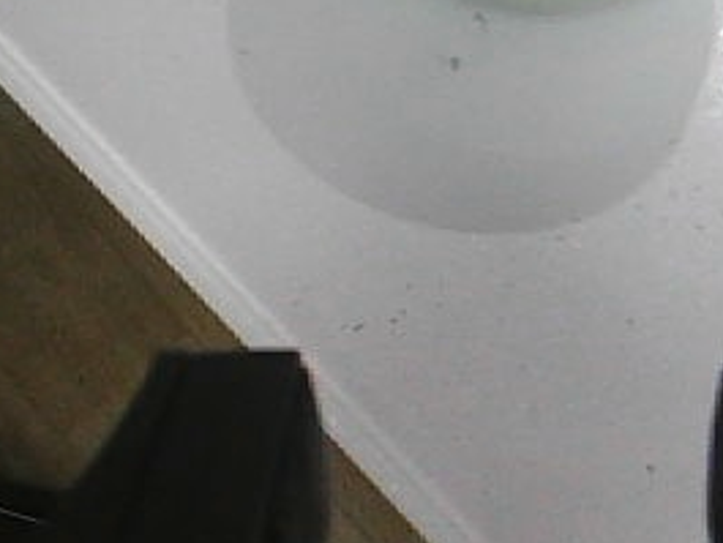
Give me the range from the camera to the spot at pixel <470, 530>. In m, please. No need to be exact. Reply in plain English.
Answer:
Maybe 0.34 m.
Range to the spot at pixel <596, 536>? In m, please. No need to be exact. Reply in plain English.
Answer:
It's roughly 0.34 m from the lens.
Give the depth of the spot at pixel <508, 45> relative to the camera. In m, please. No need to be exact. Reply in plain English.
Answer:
The depth is 0.38 m.
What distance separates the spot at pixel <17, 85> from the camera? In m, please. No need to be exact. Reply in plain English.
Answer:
I'd say 0.39 m.
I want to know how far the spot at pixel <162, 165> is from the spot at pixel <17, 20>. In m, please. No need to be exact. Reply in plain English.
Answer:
Around 0.06 m, point to point.
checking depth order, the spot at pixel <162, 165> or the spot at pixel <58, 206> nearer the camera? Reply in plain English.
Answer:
That would be the spot at pixel <162, 165>.
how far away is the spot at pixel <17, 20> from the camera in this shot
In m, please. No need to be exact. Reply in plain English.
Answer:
Approximately 0.39 m.
